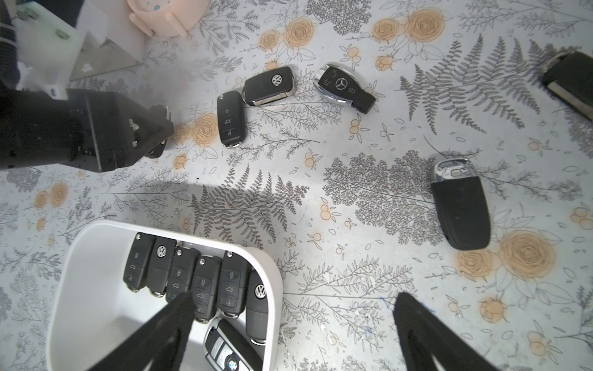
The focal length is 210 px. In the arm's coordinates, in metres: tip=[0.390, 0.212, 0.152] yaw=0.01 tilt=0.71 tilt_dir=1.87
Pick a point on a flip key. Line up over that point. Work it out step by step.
Flip key: pixel (229, 119)
Spot straight below the gripper: (325, 263)
Gap right in the picture ~ -0.112 m
Gap up in the picture ~ 0.160 m
Picture right, in the arm's axes = (cos(yaw), sin(yaw)) = (cos(0.01), sin(0.01)) = (1.000, 0.010)
Picture up, in the arm's axes = (-sin(yaw), cos(yaw)) = (-0.010, 1.000)
Move = gap right * picture right + gap up * picture up = -0.112 * (1.000, 0.010) + 0.160 * (-0.010, 1.000) = (-0.114, 0.159) m
New position = tip + move = (0.390, 0.212) + (-0.114, 0.159) = (0.276, 0.371) m
Distance to move = sqrt((-0.114)**2 + 0.159**2) = 0.196 m
Lined up to begin with (within 0.02 m)? 0.196 >= 0.02, so no
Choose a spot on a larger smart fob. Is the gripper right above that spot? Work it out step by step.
Larger smart fob: pixel (460, 206)
Spot straight below the gripper: (325, 263)
Gap right in the picture ~ 0.126 m
Gap up in the picture ~ 0.053 m
Picture right, in the arm's axes = (cos(yaw), sin(yaw)) = (cos(0.01), sin(0.01)) = (1.000, 0.010)
Picture up, in the arm's axes = (-sin(yaw), cos(yaw)) = (-0.010, 1.000)
Move = gap right * picture right + gap up * picture up = 0.126 * (1.000, 0.010) + 0.053 * (-0.010, 1.000) = (0.125, 0.054) m
New position = tip + move = (0.390, 0.212) + (0.125, 0.054) = (0.515, 0.266) m
Distance to move = sqrt(0.125**2 + 0.054**2) = 0.136 m
Lined up (within 0.02 m)? 0.136 >= 0.02, so no
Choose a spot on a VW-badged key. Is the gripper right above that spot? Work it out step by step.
VW-badged key: pixel (268, 85)
Spot straight below the gripper: (325, 263)
Gap right in the picture ~ -0.061 m
Gap up in the picture ~ 0.195 m
Picture right, in the arm's axes = (cos(yaw), sin(yaw)) = (cos(0.01), sin(0.01)) = (1.000, 0.010)
Picture up, in the arm's axes = (-sin(yaw), cos(yaw)) = (-0.010, 1.000)
Move = gap right * picture right + gap up * picture up = -0.061 * (1.000, 0.010) + 0.195 * (-0.010, 1.000) = (-0.063, 0.194) m
New position = tip + move = (0.390, 0.212) + (-0.063, 0.194) = (0.327, 0.406) m
Distance to move = sqrt((-0.063)**2 + 0.194**2) = 0.204 m
Lined up (within 0.02 m)? 0.204 >= 0.02, so no
